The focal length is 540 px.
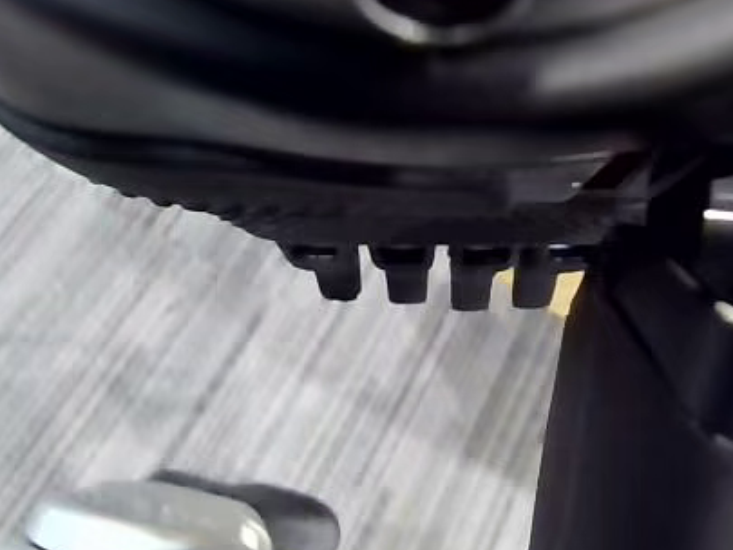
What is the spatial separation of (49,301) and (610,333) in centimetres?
62.4

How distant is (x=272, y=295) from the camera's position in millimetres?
604

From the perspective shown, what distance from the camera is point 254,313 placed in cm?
59.8

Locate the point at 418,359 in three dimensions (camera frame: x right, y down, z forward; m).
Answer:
(0.060, 0.098, 0.610)

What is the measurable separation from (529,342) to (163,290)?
41.0cm

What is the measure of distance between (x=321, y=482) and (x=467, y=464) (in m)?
0.166

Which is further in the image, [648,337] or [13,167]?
[13,167]

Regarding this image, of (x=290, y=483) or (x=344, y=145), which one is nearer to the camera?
(x=344, y=145)

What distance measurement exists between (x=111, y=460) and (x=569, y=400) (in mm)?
586

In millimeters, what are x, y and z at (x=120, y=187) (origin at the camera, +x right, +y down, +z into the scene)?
(-28, -10, 68)

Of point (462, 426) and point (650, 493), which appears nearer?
point (650, 493)

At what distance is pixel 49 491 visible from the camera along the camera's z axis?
0.541m

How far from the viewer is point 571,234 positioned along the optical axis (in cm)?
7.3

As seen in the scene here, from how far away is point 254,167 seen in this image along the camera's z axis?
0.200 ft

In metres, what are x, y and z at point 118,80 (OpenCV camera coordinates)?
(-0.021, -0.017, 0.054)

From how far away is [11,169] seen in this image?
60.9 centimetres

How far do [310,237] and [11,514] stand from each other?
596 mm

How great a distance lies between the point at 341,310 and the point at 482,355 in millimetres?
173

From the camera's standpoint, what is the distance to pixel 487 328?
62.9cm

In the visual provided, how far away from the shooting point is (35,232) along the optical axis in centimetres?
59.6

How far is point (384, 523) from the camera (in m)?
0.566
